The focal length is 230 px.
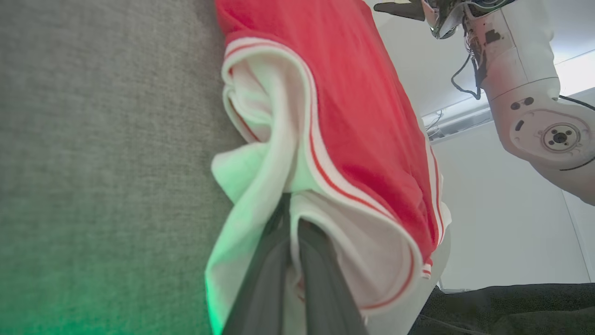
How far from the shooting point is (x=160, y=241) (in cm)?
6.9

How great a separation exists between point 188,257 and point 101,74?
6.2cm

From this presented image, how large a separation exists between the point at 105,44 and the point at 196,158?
0.044 m

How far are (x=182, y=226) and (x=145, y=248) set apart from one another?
12 millimetres

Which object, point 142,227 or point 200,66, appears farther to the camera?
point 200,66

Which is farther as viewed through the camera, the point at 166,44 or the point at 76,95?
the point at 166,44

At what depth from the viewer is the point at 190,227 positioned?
7.7 centimetres

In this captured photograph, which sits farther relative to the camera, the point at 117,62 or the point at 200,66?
the point at 200,66

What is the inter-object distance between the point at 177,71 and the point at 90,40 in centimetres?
2.5

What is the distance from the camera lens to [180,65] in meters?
0.084

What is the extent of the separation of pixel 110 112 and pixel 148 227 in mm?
35

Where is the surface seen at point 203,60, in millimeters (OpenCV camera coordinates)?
(-38, -40, 92)

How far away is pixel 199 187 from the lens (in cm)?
8.1

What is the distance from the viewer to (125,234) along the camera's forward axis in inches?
2.47

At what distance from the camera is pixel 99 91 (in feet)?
0.208

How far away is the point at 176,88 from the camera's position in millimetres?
81

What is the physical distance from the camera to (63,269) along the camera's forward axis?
2.06 inches

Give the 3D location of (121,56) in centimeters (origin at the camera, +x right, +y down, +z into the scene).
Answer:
(-5.5, -3.2, 6.9)

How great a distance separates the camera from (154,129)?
73 mm

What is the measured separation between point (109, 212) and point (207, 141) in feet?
0.123

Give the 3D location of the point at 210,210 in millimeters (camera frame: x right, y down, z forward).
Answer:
(-31, 18, 83)
